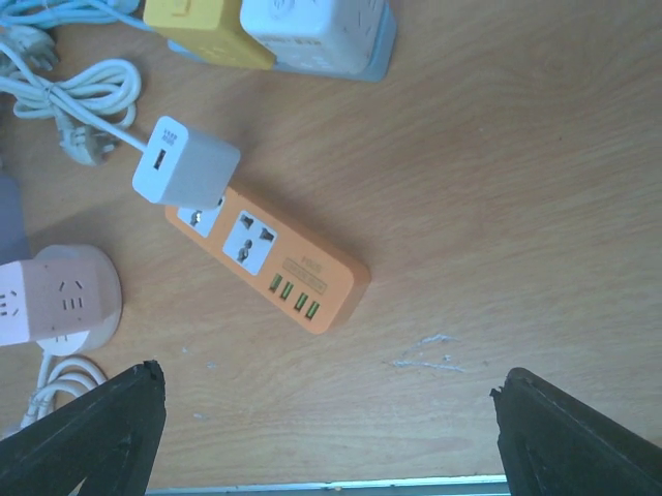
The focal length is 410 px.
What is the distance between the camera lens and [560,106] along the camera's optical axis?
22.8cm

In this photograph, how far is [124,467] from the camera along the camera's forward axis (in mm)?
80

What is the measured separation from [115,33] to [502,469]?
46.6 centimetres

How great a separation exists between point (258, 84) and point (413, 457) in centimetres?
28.7

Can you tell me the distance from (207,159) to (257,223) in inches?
2.04

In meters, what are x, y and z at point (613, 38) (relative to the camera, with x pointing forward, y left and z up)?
(0.218, -0.155, 0.112)

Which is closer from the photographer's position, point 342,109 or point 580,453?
point 580,453

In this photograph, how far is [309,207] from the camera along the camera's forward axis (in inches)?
11.49

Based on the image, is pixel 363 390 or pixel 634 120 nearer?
pixel 634 120

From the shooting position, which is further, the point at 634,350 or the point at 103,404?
the point at 634,350

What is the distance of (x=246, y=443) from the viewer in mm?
315

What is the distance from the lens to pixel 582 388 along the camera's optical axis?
0.735 feet

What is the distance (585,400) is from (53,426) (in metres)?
0.253

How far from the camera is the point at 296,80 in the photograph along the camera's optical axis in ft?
0.971

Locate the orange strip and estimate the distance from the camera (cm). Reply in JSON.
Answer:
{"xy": [318, 277], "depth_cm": 25.5}

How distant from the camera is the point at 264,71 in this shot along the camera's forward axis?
30.7cm

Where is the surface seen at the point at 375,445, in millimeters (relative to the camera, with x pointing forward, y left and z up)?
(272, -32, -136)

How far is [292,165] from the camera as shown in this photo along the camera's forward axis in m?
0.297
